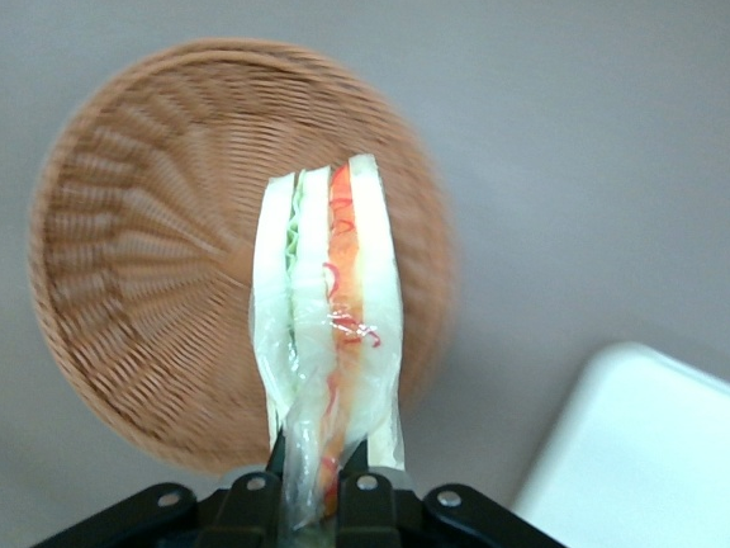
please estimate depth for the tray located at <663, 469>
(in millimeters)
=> 357 mm from the camera.
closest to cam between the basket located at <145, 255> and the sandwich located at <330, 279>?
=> The sandwich is closer to the camera.
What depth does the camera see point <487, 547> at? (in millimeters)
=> Around 93 mm.
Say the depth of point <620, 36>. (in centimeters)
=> It's roughly 33.9 cm from the lens.
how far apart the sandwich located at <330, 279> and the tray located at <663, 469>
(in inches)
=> Around 13.1 in, point to point.
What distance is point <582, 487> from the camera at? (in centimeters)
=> Around 36.4 cm.
